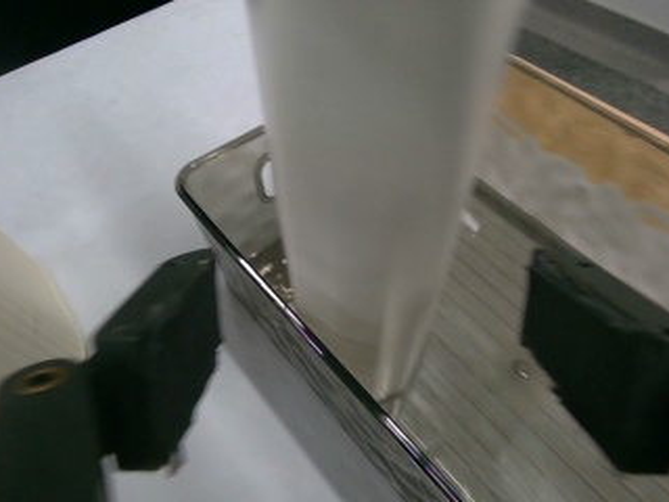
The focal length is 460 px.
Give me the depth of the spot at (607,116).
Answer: 0.185 meters
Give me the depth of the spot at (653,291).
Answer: 0.214 meters
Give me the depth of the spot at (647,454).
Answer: 0.070 meters
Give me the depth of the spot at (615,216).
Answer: 0.207 meters
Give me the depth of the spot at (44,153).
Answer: 0.291 meters
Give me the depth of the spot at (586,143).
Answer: 0.199 meters
